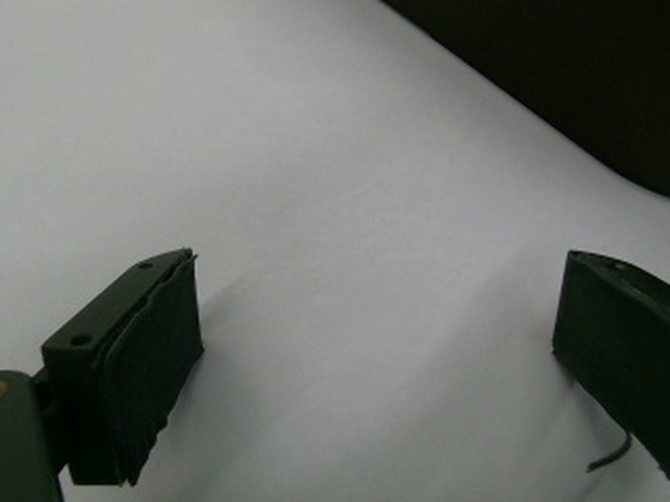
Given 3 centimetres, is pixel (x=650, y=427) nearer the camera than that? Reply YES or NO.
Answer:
NO
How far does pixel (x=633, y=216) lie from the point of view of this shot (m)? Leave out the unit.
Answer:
0.116
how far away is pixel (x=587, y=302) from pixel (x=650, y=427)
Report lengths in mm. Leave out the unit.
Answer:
22
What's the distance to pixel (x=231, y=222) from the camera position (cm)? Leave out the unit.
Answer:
11.6
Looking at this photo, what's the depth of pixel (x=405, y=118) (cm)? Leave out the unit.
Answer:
13.2
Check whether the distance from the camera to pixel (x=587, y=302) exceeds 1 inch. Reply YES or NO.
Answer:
YES
